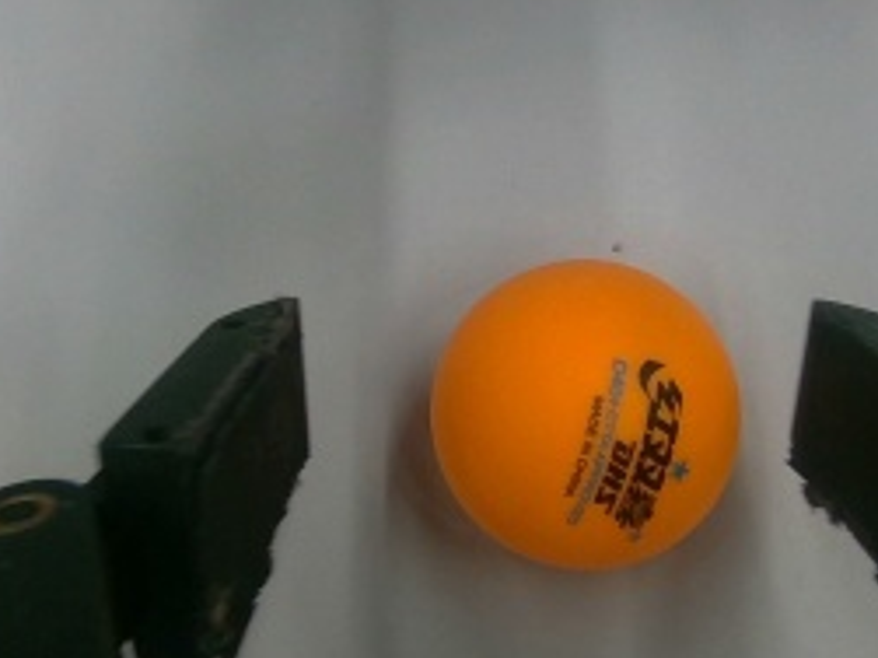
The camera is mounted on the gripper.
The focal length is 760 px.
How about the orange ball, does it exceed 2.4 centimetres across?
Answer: yes
